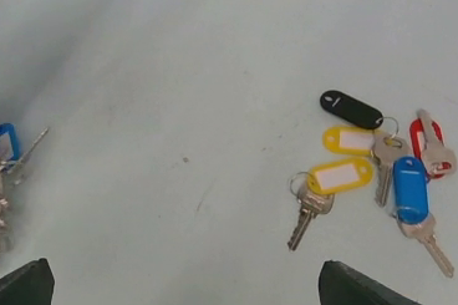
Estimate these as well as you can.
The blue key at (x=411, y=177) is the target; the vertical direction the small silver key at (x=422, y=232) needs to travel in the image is up.
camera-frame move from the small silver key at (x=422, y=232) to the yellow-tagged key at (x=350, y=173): 4.5 cm to the left, 4.1 cm up and 1.3 cm forward
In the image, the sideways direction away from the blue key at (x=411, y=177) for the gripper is left.
